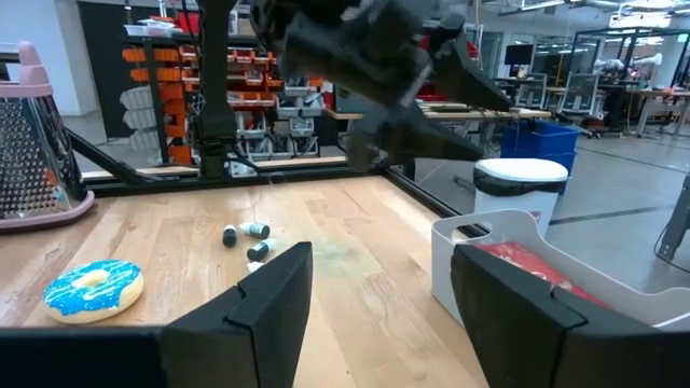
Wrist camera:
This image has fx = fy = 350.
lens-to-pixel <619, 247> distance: 2.12 m
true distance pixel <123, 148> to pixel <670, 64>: 6.64 m
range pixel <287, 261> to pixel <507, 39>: 5.56 m
